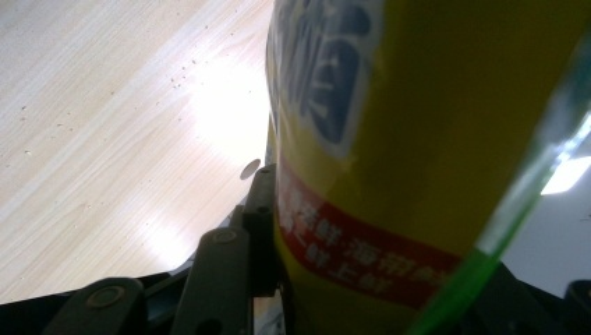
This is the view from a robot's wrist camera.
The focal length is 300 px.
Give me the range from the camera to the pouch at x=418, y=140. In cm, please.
5.0 cm.
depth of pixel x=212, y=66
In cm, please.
31.9 cm.
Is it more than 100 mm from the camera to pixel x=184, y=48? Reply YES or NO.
YES.
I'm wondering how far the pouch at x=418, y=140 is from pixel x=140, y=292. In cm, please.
6.3 cm.
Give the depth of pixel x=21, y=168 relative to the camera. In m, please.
0.229 m.
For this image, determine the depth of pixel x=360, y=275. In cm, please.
6.0 cm.
